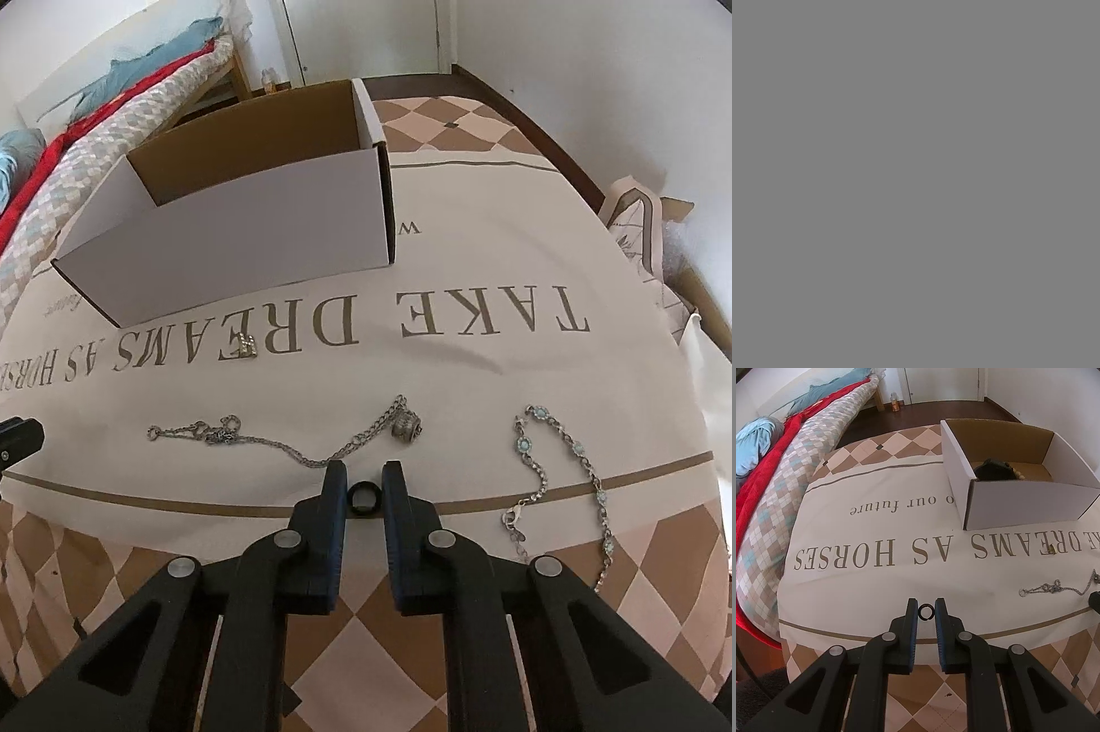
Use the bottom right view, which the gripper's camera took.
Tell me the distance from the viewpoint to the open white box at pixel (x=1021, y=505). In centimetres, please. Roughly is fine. Roughly 13 cm.
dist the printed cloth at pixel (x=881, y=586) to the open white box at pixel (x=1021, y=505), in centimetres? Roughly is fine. approx 15 cm
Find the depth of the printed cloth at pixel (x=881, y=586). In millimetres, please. Roughly 161 mm.
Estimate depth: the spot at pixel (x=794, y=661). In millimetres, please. The depth is 133 mm.
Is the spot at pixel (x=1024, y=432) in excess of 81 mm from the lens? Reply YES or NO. YES.
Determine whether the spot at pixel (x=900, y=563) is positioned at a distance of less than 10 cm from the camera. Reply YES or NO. NO.
